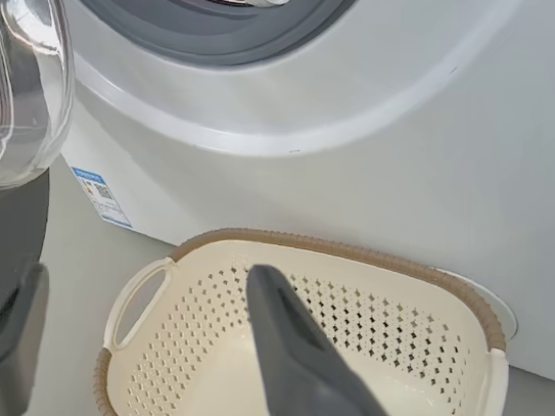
Given 30 inches, is point x=435, y=7 nearer the camera than that? Return JSON.
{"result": true}
What distance separates point x=457, y=80 from the camera in inches? Return JSON.
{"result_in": 12.2}
Now find how far point x=144, y=208 is from point x=70, y=297. Give it in inches. Return JSON.
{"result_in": 6.7}
